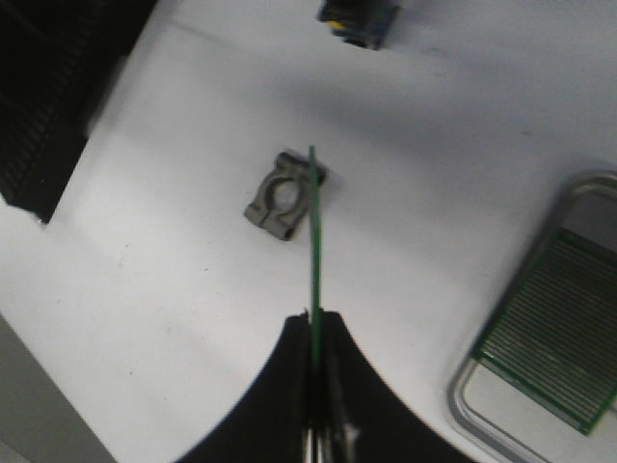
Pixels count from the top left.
Would you say the spot at pixel (335,54) or the spot at pixel (485,225) is farther from the camera? Tell me briefly.

Looks like the spot at pixel (335,54).

which one is more distant the spot at pixel (388,85) or the spot at pixel (120,95)
Answer in a sentence.

I think the spot at pixel (120,95).

What distance separates the spot at pixel (502,406) from the camera, in mm? Roughly is fine. Tell me briefly.

Somewhere near 237 millimeters.

Farther one, the spot at pixel (485,364) or the spot at pixel (254,197)? Answer in a sentence.

The more distant is the spot at pixel (254,197).

Measure how far the spot at pixel (485,225) and the spot at pixel (254,197) are from each other. Use mm. Roughly is fine. Tell me briefly.

151 millimeters

How much distance lies between the spot at pixel (485,364) and the spot at pixel (335,54), point to point, in mm? Roughly is fine. Tell me briefly.

Roughly 218 millimeters in a straight line.

